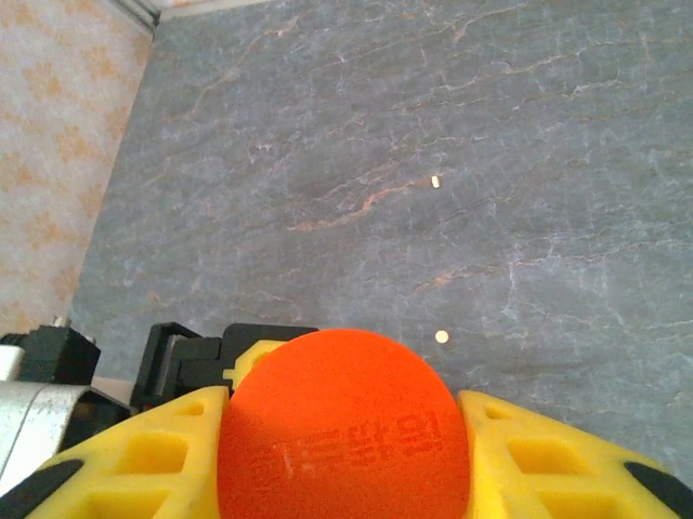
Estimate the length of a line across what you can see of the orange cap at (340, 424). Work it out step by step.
Actual size ≈ 4.4 cm
Endpoints: (222, 424), (463, 424)
Apparent size = 463 - 222 = 241 px
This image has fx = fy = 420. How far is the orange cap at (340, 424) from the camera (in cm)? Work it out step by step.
Depth = focal length · actual size / apparent size = 420 · 4.4 / 241 = 7.7 cm
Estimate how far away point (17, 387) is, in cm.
9.9
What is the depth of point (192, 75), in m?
0.621
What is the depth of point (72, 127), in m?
0.664
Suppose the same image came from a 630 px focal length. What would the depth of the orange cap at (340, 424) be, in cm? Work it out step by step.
Depth = focal length · actual size / apparent size = 630 · 4.4 / 241 = 11.5 cm
